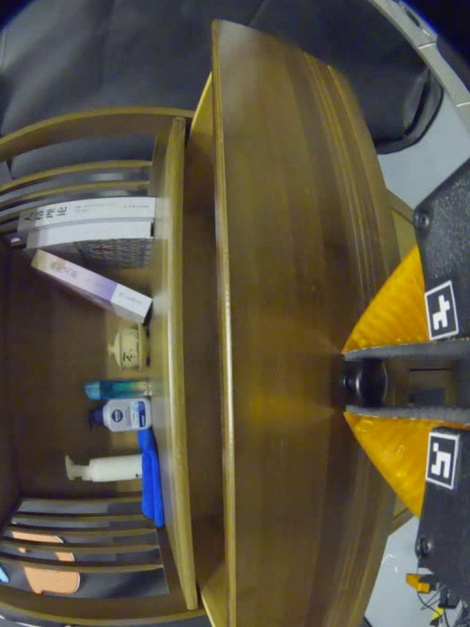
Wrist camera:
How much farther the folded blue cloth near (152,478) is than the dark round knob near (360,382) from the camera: 262 mm.
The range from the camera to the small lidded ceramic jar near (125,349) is 465 mm.
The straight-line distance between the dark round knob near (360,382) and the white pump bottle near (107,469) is 488 mm.
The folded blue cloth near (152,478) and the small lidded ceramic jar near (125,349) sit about 214 mm from each other.
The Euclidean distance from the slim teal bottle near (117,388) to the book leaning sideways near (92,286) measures 202 mm.
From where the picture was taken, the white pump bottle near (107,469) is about 420 mm away.
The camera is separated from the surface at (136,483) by 500 mm.
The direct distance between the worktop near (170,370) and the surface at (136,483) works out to 407 mm.
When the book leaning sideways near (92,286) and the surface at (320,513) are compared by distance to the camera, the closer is the surface at (320,513).
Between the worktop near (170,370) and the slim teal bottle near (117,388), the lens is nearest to the worktop.
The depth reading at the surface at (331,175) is 169 mm.
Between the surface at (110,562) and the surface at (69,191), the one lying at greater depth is the surface at (69,191).
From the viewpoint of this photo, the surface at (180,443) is 239 mm away.
